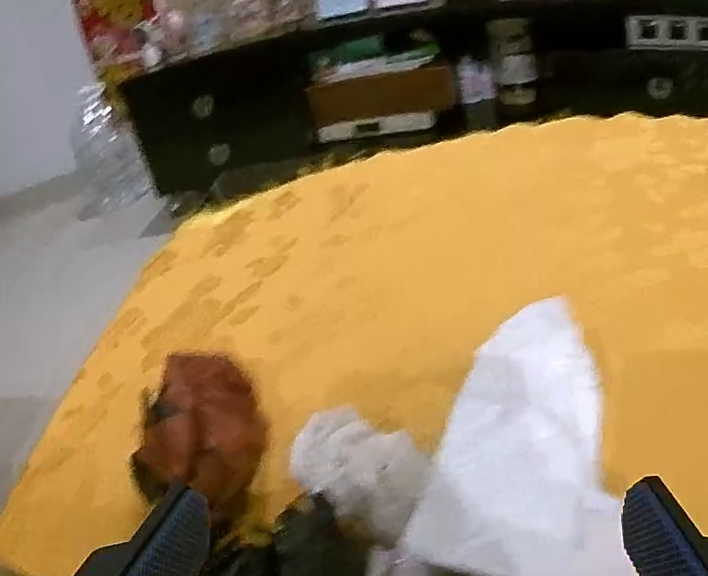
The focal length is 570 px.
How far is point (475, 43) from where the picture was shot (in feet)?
4.51

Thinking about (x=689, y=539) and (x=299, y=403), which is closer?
(x=689, y=539)

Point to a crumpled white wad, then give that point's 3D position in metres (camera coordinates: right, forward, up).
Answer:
(357,462), at (0.001, 0.229, -0.072)

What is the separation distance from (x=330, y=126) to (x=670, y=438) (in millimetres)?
1316

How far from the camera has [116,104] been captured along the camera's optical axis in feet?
6.06

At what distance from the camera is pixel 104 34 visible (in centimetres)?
174.0

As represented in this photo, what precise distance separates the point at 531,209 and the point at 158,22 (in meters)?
1.36

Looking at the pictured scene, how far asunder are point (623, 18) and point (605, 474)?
118.2 centimetres

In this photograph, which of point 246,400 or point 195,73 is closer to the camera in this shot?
point 246,400

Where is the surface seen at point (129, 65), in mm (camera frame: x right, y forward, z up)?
(-800, 1802, 787)

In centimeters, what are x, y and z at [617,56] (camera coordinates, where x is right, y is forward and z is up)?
(56.2, 109.3, 52.5)

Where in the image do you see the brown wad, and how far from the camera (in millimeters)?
[204,425], 264 millimeters

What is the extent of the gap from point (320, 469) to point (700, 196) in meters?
0.38

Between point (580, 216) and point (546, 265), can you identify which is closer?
point (546, 265)

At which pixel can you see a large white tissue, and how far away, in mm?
[533,434], 212 mm

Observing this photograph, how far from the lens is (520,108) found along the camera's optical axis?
4.731 ft

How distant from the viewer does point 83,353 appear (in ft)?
3.90

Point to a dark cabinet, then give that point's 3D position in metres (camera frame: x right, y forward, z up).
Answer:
[259,99], at (-0.247, 1.392, 0.478)

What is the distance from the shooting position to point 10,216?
87.64 inches

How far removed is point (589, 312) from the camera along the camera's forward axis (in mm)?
334

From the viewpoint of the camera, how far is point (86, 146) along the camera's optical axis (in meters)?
1.77
